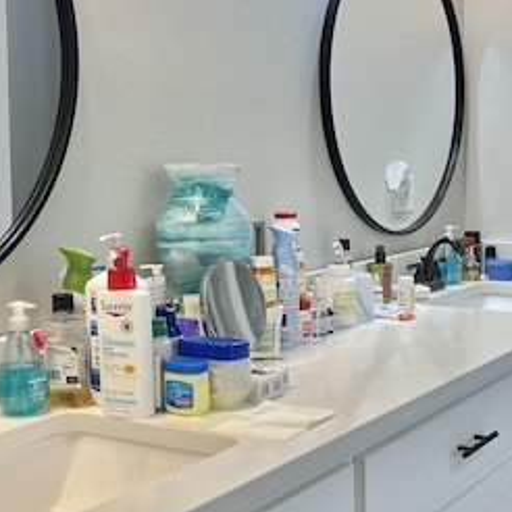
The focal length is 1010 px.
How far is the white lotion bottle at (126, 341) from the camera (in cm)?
140.0
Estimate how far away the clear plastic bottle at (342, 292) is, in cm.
214.6
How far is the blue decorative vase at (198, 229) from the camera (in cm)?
179.7
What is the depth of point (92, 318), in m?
1.441
